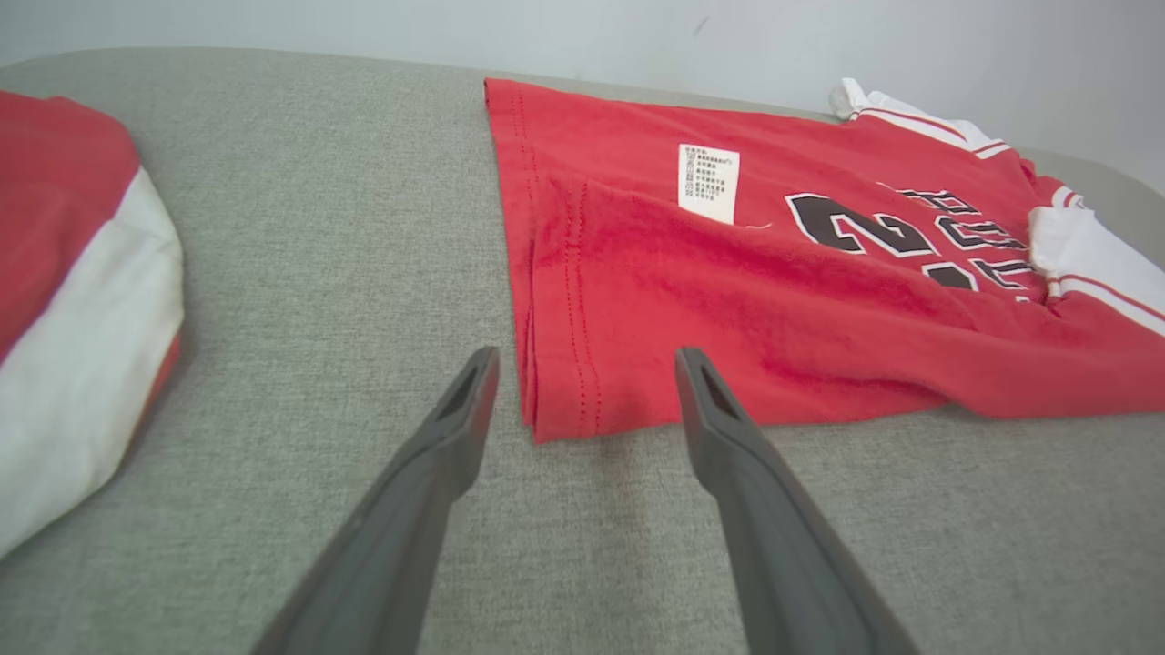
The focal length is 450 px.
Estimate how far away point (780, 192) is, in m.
0.225
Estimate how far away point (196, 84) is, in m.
0.231
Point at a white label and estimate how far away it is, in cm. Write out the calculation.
Location: (710, 165)
Opposite edges: (703, 216), (710, 147)
Apparent size = √((710 - 703)² + (216 - 147)²) = 69 px
Real size ≈ 2.7 cm
Distance = focal length · real size / apparent size = 450 · 2.7 / 69 = 17.6 cm
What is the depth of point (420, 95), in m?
0.247
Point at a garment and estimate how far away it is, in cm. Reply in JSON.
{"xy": [91, 251], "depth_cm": 12.8}
